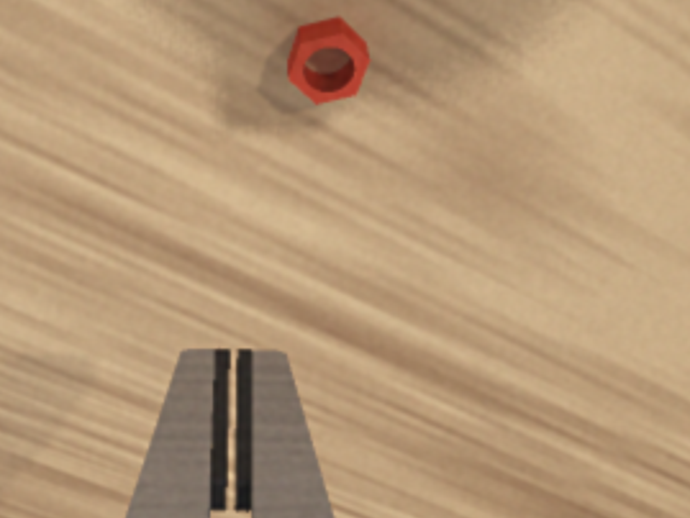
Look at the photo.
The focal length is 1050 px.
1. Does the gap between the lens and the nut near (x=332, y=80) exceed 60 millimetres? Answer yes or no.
yes
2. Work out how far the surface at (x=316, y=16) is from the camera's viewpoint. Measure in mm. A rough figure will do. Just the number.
140
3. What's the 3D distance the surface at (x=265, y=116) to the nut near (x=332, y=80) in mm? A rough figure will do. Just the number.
12
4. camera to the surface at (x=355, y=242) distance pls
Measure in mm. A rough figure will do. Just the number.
166
